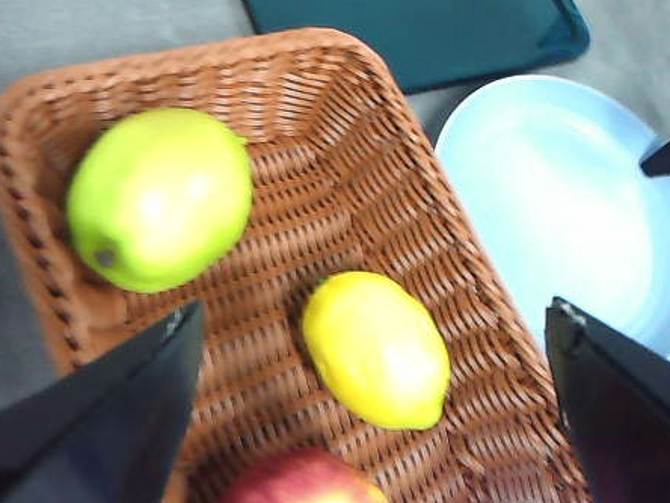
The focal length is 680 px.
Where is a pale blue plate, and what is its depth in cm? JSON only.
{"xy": [562, 197], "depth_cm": 46.8}
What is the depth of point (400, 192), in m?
0.366
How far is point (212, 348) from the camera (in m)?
0.328
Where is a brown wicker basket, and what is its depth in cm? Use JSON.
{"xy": [334, 106], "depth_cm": 38.6}
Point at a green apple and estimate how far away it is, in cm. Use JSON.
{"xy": [159, 197], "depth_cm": 27.4}
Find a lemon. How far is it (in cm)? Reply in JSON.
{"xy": [376, 348], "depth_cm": 30.0}
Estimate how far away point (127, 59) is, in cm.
31.3
